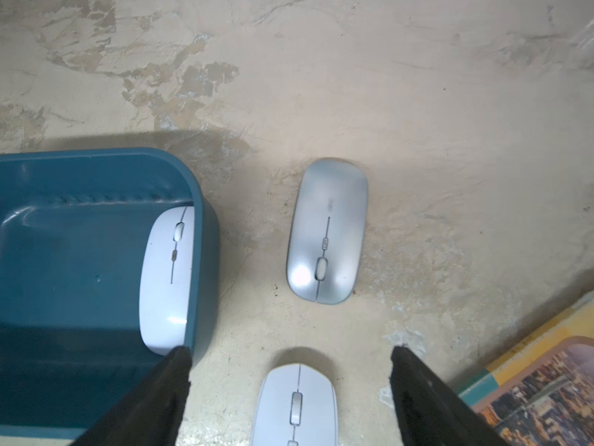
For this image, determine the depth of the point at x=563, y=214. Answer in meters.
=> 0.207 m.
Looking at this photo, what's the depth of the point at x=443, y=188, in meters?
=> 0.218 m.
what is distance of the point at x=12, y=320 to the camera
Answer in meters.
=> 0.216 m.
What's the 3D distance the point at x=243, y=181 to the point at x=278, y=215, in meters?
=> 0.045 m.
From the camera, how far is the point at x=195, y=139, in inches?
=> 9.7 in.
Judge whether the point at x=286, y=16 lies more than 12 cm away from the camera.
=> Yes.
